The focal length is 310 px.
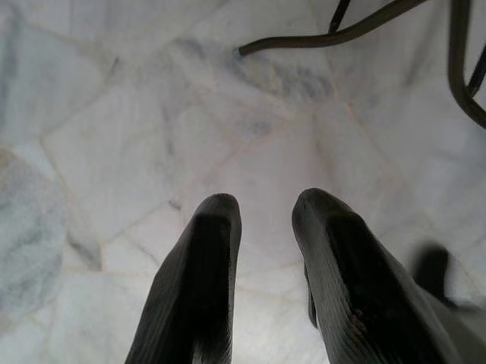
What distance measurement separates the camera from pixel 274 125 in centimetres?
69.3

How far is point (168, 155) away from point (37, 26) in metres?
0.547

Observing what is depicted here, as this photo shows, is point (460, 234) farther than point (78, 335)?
No

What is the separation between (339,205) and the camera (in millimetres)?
83

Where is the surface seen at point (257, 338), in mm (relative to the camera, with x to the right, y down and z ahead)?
(24, 332, 647)

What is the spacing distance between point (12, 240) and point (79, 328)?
0.274 metres

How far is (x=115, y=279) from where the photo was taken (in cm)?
69.9

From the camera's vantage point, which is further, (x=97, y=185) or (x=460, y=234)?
(x=97, y=185)

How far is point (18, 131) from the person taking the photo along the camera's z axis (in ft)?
2.663

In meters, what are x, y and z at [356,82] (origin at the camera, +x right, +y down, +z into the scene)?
(0.243, -0.217, 0.682)

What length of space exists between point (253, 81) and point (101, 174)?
41.9 cm

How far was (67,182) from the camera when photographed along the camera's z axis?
75.2 centimetres

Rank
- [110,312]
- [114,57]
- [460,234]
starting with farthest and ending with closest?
[114,57] → [110,312] → [460,234]

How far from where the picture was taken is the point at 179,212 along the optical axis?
69.6cm

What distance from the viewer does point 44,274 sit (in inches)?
28.66

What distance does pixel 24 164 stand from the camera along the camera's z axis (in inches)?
30.87

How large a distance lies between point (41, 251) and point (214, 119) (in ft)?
1.701

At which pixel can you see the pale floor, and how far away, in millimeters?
(227,114), 710 millimeters
